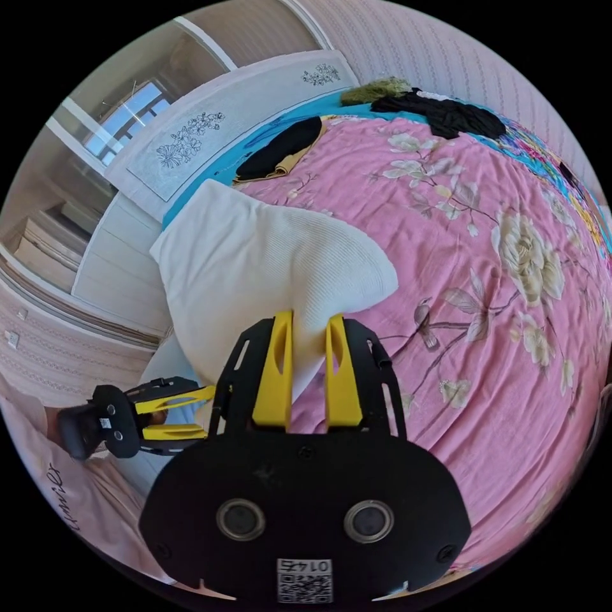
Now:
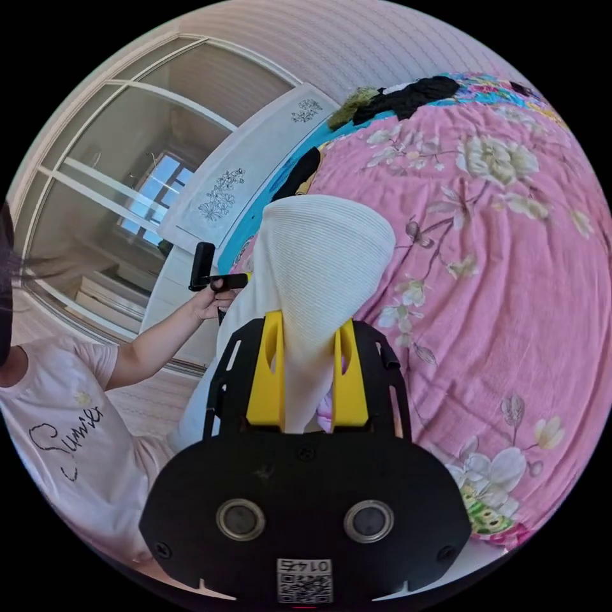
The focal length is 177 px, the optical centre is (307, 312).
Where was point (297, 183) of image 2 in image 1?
[282, 154]
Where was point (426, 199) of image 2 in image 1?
[449, 275]
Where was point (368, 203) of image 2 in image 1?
[375, 235]
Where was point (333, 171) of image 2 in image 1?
[334, 157]
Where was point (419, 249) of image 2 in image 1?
[421, 348]
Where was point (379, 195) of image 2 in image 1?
[392, 230]
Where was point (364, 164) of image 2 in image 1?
[378, 169]
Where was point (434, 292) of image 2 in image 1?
[419, 411]
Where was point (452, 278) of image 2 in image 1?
[441, 401]
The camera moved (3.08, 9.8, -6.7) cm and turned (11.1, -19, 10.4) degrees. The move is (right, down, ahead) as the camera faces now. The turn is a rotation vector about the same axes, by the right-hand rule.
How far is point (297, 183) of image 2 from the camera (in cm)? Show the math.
In image 1: (282, 154)
Lens distortion: too large to triangulate
Depth ≈ 46.8 cm
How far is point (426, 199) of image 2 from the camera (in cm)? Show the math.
In image 1: (449, 275)
Lens distortion: too large to triangulate
Depth ≈ 16.5 cm
